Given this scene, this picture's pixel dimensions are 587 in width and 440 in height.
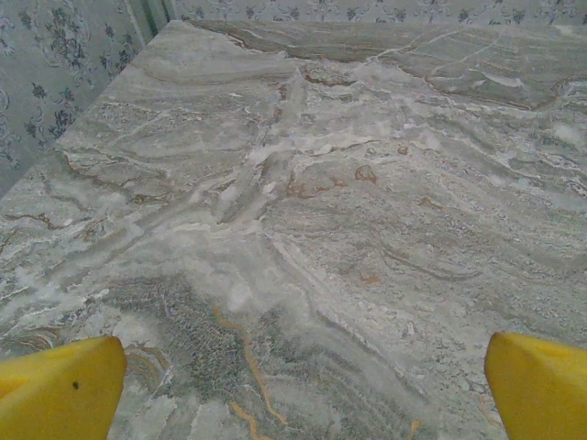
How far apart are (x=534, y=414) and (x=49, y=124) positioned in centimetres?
37.9

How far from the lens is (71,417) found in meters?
0.073

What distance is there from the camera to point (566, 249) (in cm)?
18.2

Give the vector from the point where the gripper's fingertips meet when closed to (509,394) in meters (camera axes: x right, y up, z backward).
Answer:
(0.048, -0.005, 0.010)

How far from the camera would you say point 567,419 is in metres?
0.066

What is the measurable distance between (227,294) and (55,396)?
0.369 ft

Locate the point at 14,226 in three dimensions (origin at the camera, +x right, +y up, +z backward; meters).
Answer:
(-0.176, -0.004, -0.220)

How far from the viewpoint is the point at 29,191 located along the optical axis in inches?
9.42

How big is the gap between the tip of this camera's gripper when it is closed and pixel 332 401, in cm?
6.8

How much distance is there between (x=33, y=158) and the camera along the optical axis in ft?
0.986

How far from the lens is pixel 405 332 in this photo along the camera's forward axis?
0.162 metres

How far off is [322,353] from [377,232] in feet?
0.239

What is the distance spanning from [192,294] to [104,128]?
0.577ft

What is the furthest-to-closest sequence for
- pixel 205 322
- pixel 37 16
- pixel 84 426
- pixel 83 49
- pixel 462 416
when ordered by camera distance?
pixel 83 49, pixel 37 16, pixel 205 322, pixel 462 416, pixel 84 426

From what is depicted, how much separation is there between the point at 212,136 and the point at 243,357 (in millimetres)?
164

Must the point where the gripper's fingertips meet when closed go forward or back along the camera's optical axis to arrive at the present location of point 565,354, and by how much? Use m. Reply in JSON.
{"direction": "back", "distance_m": 0.018}

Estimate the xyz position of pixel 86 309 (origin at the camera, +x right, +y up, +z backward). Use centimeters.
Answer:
(-10.7, -4.5, -18.1)

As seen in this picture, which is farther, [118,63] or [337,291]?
[118,63]

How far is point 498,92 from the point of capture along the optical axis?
273 mm

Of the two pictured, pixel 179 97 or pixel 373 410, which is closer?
pixel 373 410

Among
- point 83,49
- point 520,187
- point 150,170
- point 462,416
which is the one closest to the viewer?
point 462,416

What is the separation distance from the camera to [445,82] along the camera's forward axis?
0.285 m

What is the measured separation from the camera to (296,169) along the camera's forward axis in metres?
0.234

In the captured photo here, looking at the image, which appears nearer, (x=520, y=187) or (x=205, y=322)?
(x=205, y=322)

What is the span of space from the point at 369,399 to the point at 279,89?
24.0 centimetres

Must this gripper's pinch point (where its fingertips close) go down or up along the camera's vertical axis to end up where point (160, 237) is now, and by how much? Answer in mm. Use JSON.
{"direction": "up", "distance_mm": 25}

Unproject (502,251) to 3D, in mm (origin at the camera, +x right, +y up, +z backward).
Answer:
(105, -16, -184)
